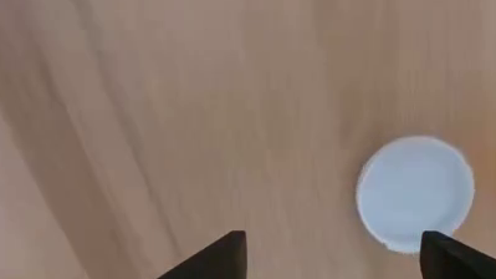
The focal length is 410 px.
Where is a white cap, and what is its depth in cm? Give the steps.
Location: (415, 194)
Edge pixels: (362, 220), (468, 163)
Apparent size = √((468 - 362)² + (220 - 163)²) = 120 px
Physical size ≈ 4.8 cm
Distance = focal length × physical size / apparent size = 410 × 4.8 / 120 = 16.4 cm
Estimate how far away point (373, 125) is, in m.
0.15
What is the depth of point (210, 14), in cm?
14.0
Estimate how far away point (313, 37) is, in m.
0.14
